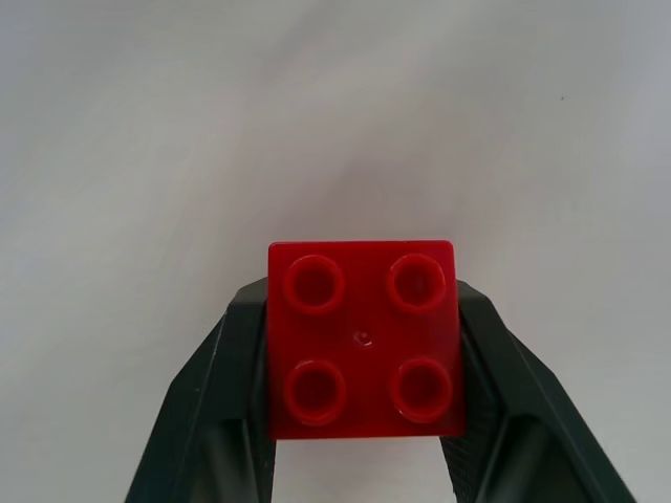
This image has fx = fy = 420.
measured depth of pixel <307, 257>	7 centimeters
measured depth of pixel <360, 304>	7 centimeters
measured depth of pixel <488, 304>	7 centimeters
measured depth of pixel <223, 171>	12 centimeters
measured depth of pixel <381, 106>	12 centimeters
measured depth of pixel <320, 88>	12 centimeters
